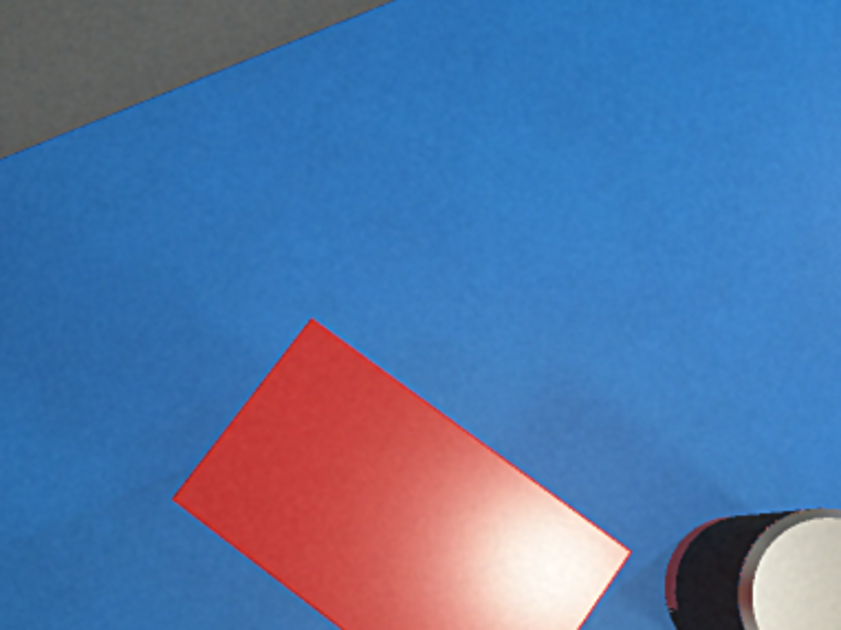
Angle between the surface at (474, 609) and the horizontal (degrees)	0
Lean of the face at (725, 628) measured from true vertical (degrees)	0
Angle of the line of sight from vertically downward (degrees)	14
